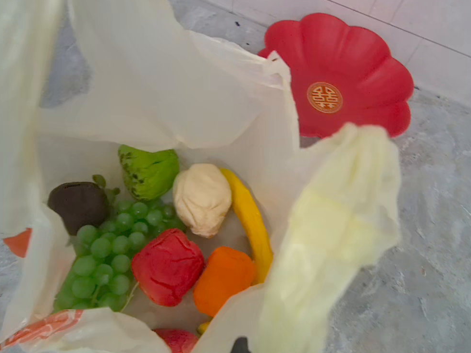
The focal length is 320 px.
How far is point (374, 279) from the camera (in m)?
0.417
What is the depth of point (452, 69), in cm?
55.8
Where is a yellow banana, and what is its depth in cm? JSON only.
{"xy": [250, 219], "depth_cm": 39.8}
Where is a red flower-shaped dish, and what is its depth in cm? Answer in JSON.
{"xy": [348, 70], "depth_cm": 55.9}
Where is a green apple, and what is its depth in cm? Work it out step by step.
Location: (148, 171)
Opposite edges: (145, 201), (149, 152)
Size in the image = √((149 - 145)² + (201 - 152)²) = 49 px
Physical size ≈ 5.5 cm
Depth = focal length · physical size / size in the image = 320 · 5.5 / 49 = 35.9 cm
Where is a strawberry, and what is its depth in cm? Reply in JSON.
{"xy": [181, 341], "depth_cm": 32.7}
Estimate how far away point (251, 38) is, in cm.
57.0
